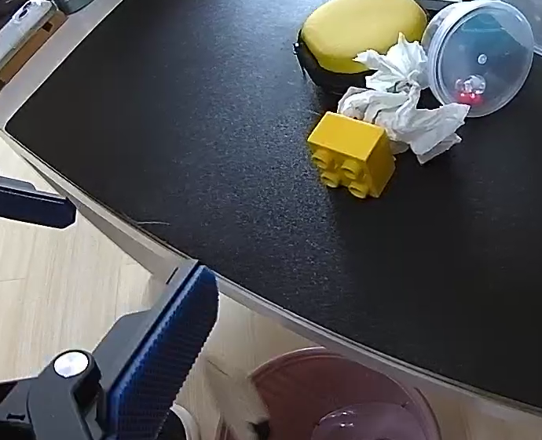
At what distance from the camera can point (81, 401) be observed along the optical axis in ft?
0.258

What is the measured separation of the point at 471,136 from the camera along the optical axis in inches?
8.72

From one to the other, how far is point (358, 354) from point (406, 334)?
0.023 m

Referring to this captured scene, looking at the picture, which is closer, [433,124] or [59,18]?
[433,124]

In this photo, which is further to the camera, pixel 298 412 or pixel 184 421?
pixel 184 421

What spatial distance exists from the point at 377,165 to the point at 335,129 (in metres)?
0.025

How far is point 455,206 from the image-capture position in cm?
20.7

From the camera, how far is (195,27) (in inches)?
13.97

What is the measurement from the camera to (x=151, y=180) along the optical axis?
28.4 cm

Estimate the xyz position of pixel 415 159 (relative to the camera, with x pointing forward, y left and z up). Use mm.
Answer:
(227, -71, 29)

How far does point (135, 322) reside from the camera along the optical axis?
0.100 metres

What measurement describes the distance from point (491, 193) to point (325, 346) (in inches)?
4.09

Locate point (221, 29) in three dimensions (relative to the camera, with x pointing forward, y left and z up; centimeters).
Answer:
(34.1, 4.1, 13.9)

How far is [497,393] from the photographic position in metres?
0.163

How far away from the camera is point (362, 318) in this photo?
199 millimetres

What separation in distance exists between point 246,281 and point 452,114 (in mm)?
121

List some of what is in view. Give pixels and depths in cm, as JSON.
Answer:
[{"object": "yellow round case", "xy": [360, 35], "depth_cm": 24.4}, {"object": "yellow toy brick", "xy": [352, 158], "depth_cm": 20.5}, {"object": "crumpled white tissue", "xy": [408, 103], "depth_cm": 19.4}]

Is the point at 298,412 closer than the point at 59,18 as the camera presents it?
No
